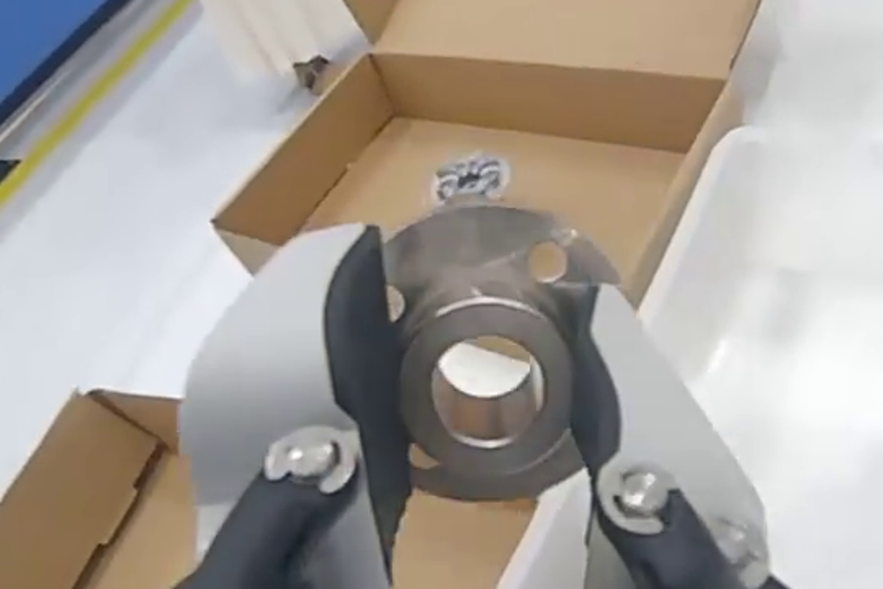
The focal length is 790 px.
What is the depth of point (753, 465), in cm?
39.9
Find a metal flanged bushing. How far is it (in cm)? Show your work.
Position in the image: (484, 278)
Opposite edges: (493, 205), (525, 497)
Size in pixels = sqrt((525 - 493)^2 + (497 - 205)^2) = 294 px
Actual size: about 5.2 cm
Depth = focal length * actual size / size in pixels = 790 * 5.2 / 294 = 14.0 cm
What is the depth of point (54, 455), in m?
0.47
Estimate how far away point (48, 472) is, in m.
0.47
